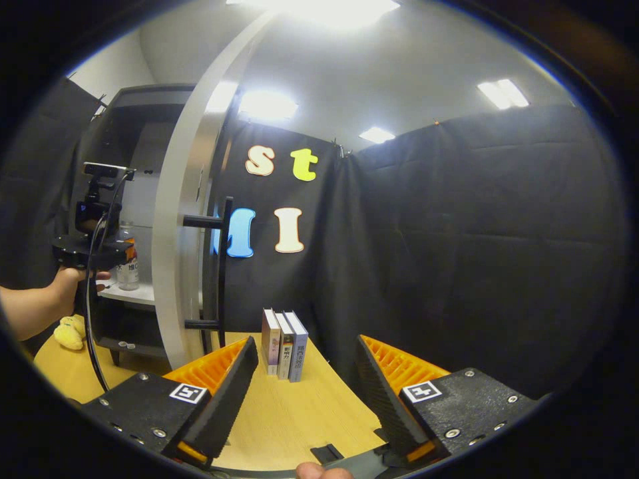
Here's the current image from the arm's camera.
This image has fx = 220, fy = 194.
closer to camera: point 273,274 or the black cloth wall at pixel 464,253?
That would be the black cloth wall at pixel 464,253.

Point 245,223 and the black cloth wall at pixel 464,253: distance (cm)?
Best guess: 101.4 centimeters.

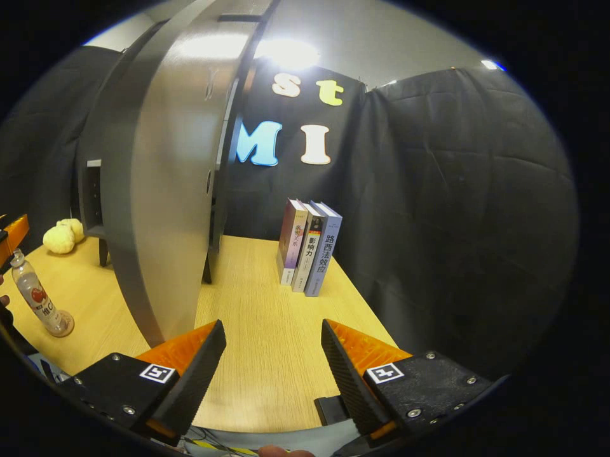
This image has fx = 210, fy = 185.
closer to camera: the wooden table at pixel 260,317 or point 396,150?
That would be the wooden table at pixel 260,317.

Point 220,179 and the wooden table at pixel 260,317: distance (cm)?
Best guess: 35.2 centimeters.

